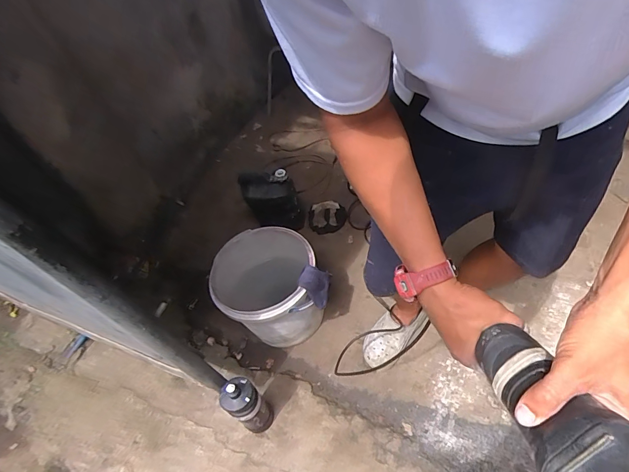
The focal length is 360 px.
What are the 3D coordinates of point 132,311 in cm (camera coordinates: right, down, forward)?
(-29.5, 12.5, 62.7)

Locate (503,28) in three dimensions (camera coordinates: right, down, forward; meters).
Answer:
(0.126, -0.138, 0.224)

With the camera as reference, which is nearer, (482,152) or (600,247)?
(482,152)

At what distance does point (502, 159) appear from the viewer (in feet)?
1.750

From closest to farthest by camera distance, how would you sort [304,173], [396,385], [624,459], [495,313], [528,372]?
[624,459], [528,372], [495,313], [396,385], [304,173]

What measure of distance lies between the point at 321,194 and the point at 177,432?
1064 mm

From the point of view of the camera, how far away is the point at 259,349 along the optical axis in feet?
4.019

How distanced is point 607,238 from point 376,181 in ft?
3.858

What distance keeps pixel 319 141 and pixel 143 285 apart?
1015 mm

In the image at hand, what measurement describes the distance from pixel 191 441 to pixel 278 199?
0.786 metres

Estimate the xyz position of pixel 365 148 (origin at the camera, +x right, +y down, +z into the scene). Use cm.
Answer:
(6.1, -10.2, 41.0)

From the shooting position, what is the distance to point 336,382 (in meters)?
1.099

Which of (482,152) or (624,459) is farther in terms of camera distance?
(482,152)

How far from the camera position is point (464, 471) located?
0.891 metres

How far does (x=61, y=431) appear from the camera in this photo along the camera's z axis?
1.126 metres

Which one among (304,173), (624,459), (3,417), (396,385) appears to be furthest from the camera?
(304,173)

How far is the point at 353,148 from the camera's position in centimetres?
41.3

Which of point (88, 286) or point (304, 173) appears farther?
point (304, 173)

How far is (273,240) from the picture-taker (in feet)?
3.909

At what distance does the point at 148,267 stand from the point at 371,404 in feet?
3.250

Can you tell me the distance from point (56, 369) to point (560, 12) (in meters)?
1.568

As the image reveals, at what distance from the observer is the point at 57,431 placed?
3.709ft

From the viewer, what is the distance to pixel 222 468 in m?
0.993
